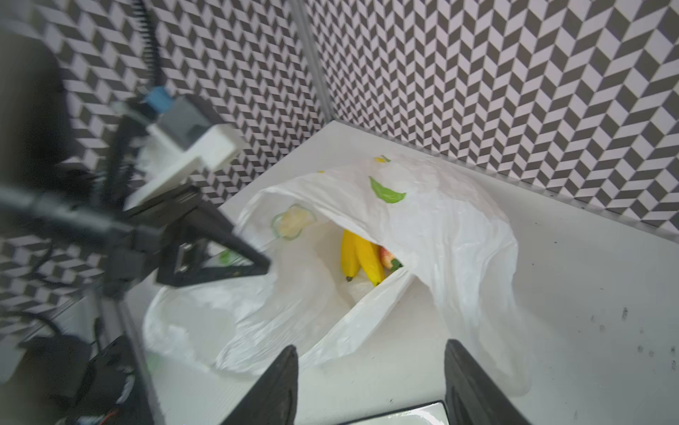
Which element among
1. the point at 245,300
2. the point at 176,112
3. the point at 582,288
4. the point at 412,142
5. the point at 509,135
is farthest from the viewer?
the point at 412,142

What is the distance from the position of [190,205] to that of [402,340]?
316 millimetres

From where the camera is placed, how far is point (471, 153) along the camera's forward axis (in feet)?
1.723

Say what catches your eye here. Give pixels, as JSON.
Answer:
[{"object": "strawberry", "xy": [386, 255]}]

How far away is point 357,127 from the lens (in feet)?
2.438

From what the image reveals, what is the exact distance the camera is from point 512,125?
43.4cm

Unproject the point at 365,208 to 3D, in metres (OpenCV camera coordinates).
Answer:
(0.016, -0.005, 0.243)

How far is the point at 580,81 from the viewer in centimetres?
34.3

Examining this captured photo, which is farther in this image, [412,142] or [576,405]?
[412,142]

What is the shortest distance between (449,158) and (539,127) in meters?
0.184

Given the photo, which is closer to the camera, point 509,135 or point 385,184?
point 385,184

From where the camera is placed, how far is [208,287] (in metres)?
0.221

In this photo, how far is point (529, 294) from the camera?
0.362 metres

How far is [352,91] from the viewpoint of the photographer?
26.33 inches

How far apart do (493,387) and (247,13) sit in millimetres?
744

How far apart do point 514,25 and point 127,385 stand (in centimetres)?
78.5

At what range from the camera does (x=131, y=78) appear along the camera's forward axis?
0.474 metres

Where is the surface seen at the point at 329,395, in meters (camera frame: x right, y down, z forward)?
(-0.029, 0.233, 0.326)
